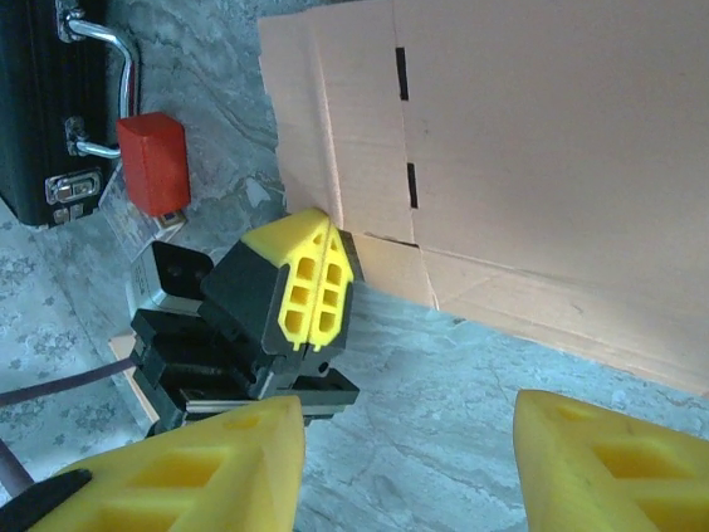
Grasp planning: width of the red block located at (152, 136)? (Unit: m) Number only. 0.040
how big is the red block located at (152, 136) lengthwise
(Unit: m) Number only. 0.066
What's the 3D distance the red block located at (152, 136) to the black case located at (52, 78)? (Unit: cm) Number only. 8.4
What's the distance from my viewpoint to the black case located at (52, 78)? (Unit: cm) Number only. 31.4
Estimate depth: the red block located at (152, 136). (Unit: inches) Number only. 11.8
